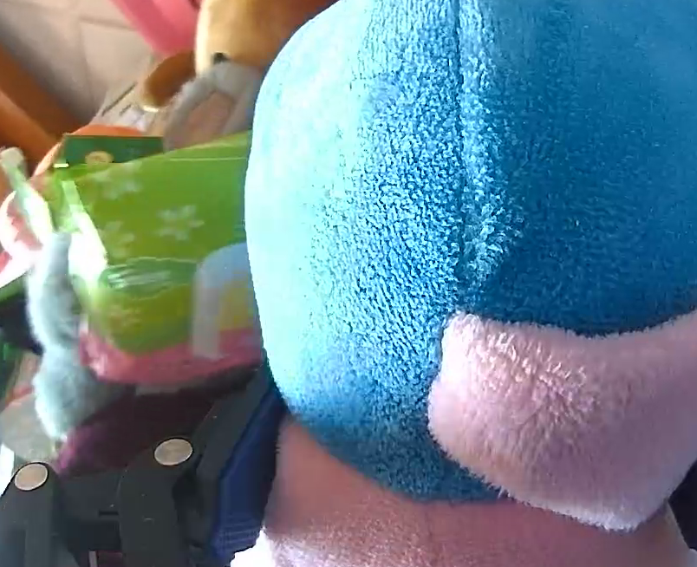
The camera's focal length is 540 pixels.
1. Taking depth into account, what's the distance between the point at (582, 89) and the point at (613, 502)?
5.5 centimetres
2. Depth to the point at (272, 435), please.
9.8 centimetres
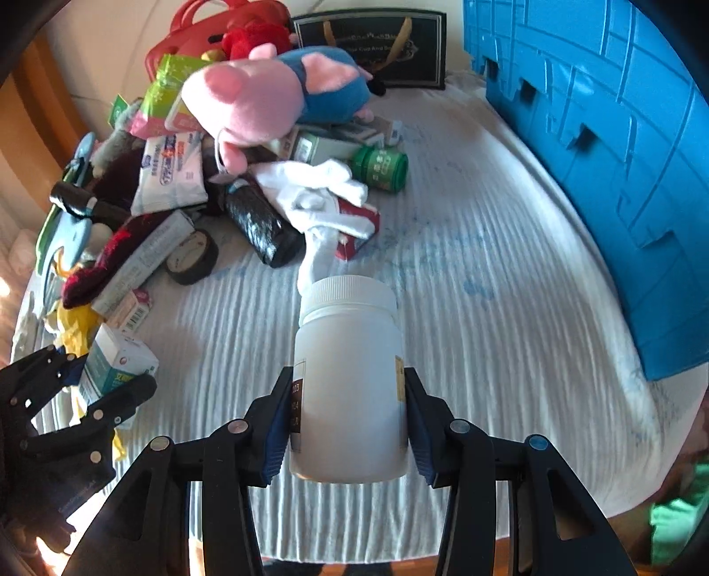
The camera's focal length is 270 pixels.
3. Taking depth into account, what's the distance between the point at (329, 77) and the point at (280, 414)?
26.7 centimetres
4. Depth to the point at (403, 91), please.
40.1 centimetres
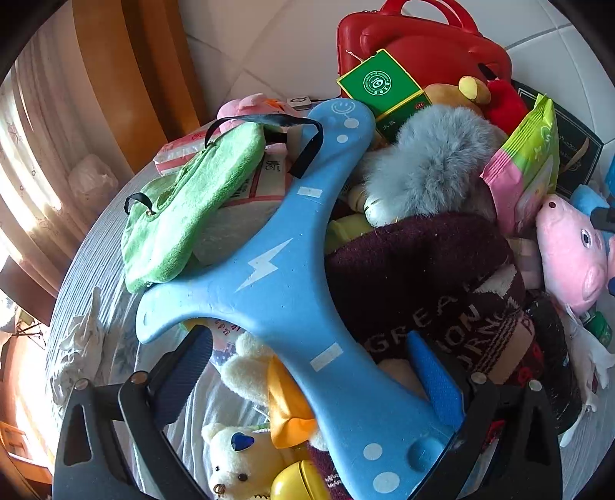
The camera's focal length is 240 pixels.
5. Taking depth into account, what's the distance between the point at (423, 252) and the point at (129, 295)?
30.3 centimetres
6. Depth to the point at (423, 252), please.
11.9 centimetres
